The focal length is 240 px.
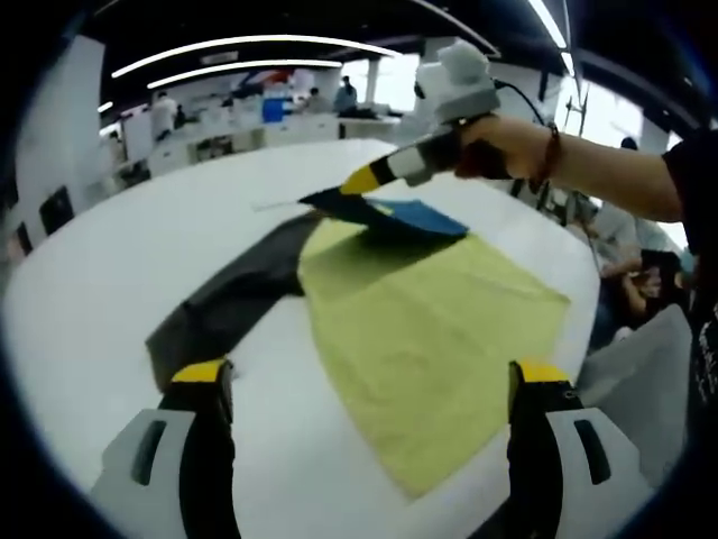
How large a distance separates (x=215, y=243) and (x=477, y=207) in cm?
57.8

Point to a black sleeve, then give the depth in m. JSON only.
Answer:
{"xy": [230, 303], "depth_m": 0.240}

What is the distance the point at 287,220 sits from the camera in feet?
1.286

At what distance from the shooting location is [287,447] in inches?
5.43

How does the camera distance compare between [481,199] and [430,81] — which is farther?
[481,199]

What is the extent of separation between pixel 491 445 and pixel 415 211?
0.414 meters

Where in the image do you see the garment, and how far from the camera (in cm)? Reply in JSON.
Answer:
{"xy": [416, 314], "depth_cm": 26.1}

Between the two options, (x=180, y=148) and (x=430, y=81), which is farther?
(x=180, y=148)

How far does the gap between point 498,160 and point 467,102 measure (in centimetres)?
6.2

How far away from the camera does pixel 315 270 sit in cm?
30.1

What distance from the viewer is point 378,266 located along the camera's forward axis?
0.320 meters

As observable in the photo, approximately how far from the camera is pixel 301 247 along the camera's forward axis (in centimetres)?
33.8

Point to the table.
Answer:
[134,246]

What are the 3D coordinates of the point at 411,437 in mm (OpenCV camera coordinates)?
(35, 142, 155)

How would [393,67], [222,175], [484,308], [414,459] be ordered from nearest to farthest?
[414,459] → [484,308] → [222,175] → [393,67]

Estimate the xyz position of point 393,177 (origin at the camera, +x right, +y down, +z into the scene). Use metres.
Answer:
(0.023, -0.079, 0.209)

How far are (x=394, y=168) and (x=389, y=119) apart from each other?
2.836 m

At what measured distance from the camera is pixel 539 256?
1.298ft

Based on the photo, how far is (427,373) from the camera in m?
0.204

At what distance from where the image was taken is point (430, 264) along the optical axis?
338mm
